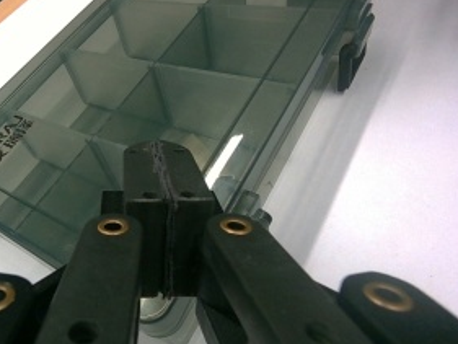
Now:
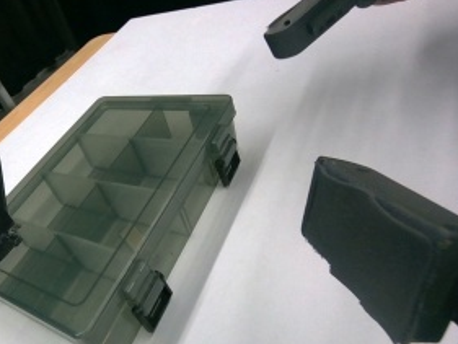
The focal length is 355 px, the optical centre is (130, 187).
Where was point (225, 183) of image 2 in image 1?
[343, 86]
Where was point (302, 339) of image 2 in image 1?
out of view
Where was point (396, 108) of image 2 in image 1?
out of view
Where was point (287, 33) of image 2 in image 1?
out of view
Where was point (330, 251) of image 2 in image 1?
on the gripper
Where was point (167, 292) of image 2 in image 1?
hidden
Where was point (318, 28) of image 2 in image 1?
out of view
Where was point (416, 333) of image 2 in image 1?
on the gripper
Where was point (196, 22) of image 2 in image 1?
out of view
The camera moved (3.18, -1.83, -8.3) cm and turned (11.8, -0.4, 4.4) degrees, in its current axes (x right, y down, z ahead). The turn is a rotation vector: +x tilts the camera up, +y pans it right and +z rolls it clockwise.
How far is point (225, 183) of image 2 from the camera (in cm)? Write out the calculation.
Match in image 1: (343, 86)
Lens distortion: small
With the camera's turn undone = (343, 86) rotated by (-11.8, 0.4, -4.4) degrees = (332, 146)
Disparity in x = 332 - 225 = 107 px
Pixels from centre = 332 - 130 = 202 px
Depth = (focal length · move right - pixels from centre · move ahead) / disparity = (355 · 3.18 - 202 · (-8.3)) / 107 = (1128.9 - (-1676.6)) / 107 = 2805.5 / 107 = 26.2 cm
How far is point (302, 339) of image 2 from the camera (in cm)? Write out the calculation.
Match in image 1: out of view, so can't triangulate
Estimated depth ≈ 17.3 cm
